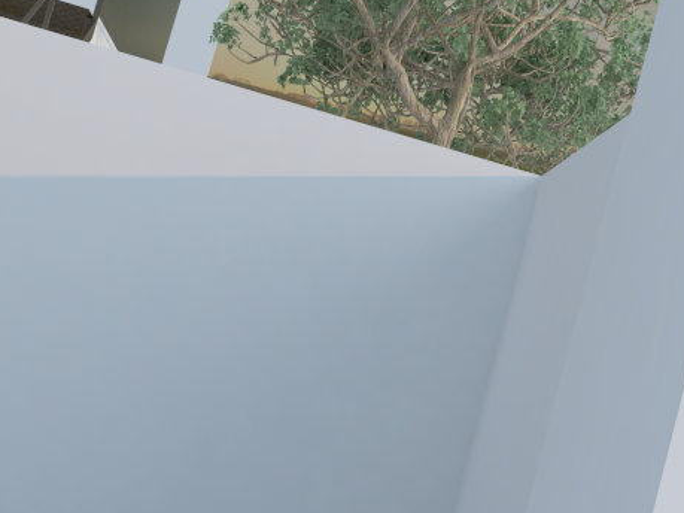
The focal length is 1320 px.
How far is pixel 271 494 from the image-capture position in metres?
6.03

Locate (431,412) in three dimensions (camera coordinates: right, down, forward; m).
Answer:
(0.42, 0.72, 6.09)

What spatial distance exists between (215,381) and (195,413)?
0.17 metres

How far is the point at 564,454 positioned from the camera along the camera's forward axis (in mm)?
2809

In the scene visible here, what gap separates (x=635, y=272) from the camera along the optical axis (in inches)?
103

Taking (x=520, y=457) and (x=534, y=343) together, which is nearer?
(x=520, y=457)

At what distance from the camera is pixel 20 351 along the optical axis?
6.03 meters

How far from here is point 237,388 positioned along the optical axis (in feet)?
19.9

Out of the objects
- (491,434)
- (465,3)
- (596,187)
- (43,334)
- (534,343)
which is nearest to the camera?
(596,187)

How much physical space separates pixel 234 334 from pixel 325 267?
0.52m

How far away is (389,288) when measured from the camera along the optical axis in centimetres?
612

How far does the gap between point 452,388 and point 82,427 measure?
1.68 metres

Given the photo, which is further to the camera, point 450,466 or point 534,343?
point 450,466

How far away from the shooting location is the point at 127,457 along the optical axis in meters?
6.02

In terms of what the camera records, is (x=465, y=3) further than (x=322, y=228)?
Yes

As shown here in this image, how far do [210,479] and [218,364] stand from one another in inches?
20.4

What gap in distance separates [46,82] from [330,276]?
1.55 m

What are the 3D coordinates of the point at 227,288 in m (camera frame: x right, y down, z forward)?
(-0.52, 0.15, 6.09)

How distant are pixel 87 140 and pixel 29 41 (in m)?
0.52

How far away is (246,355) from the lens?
607 centimetres

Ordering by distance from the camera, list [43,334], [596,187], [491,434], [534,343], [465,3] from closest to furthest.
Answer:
1. [596,187]
2. [534,343]
3. [491,434]
4. [43,334]
5. [465,3]

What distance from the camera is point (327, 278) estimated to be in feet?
20.1

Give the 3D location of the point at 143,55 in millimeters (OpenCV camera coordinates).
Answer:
(-1601, -1631, 10936)
